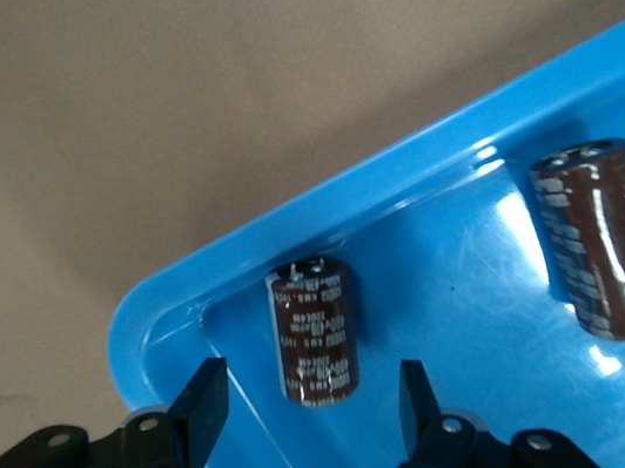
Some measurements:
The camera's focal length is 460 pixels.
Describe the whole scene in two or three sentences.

A shiny blue plastic tray sits on a plain tan surface, with two dark brown cylindrical capacitors inside it. One is near the middle of the view and the other is partly cut off by the right edge. The black jaws of a gripper reach in from the bottom of the picture.

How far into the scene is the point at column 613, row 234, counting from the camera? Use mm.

134 millimetres

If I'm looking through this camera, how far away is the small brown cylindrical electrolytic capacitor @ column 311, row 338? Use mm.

153 millimetres

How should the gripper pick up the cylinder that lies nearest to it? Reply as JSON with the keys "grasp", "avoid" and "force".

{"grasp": "close the two jaws on opposite sides of the cylinder's body", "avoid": "pressing on or bending the metal terminals at its end", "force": "gentle but firm, so the sleeve isn't dented or scratched"}

